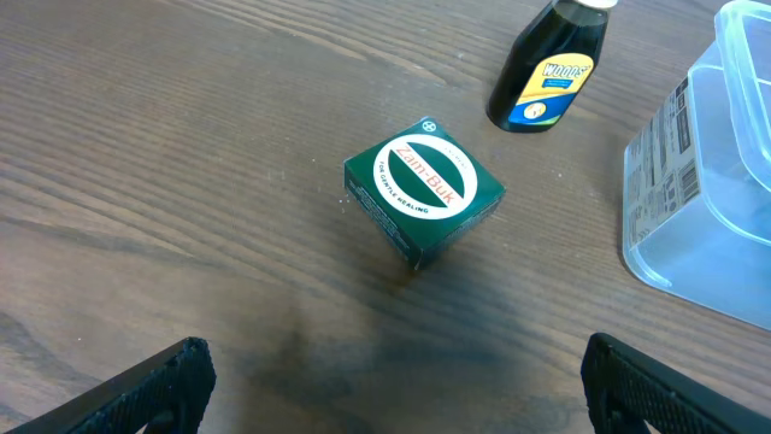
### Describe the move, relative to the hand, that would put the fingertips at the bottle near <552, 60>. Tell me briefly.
The fingertips need to go 3.7 inches right, 2.2 inches up and 6.6 inches forward.

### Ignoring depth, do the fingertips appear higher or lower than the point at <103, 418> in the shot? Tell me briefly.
In the shot, the fingertips appear higher than the point at <103, 418>.

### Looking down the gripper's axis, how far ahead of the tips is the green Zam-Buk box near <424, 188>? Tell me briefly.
Still 4.7 inches.

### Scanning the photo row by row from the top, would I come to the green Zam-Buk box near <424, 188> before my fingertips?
Yes.

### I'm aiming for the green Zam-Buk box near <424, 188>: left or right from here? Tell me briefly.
Right.

